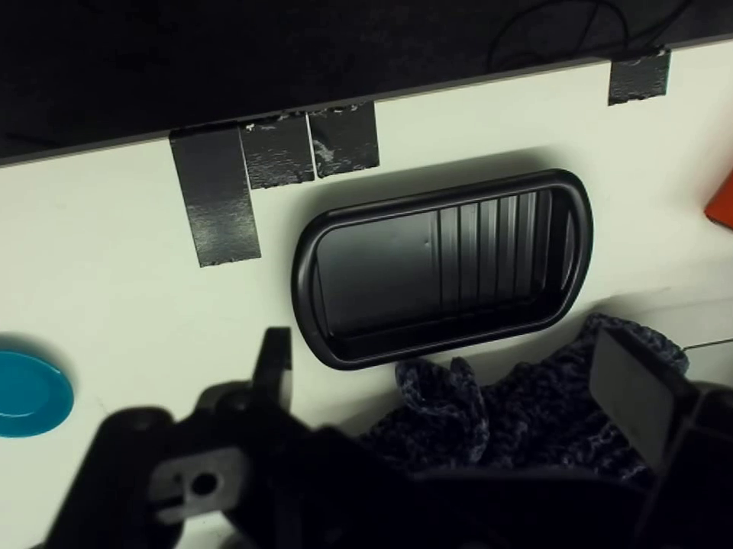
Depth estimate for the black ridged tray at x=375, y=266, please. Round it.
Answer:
Somewhere near 48 cm.
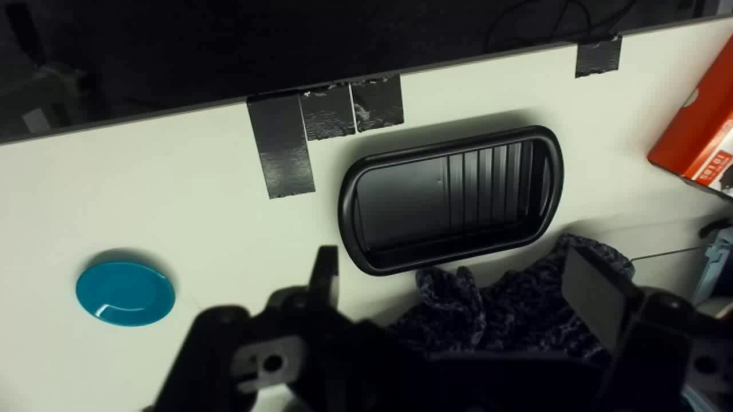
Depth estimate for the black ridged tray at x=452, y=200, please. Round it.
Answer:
Somewhere near 49 cm.
